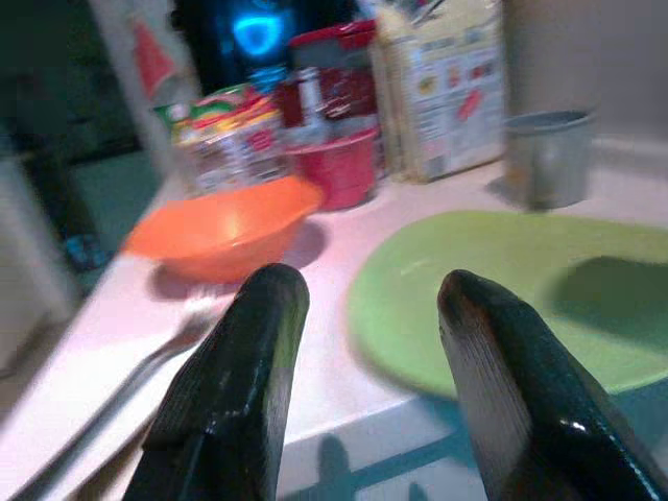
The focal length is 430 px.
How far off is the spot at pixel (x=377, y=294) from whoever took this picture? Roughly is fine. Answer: ~0.29 m
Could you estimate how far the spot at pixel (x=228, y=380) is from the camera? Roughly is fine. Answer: ~0.06 m
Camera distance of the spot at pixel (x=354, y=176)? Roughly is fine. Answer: ~0.50 m
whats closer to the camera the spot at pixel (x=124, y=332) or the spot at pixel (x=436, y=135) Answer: The spot at pixel (x=124, y=332)
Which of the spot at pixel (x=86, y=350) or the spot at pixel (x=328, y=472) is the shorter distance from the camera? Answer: The spot at pixel (x=328, y=472)
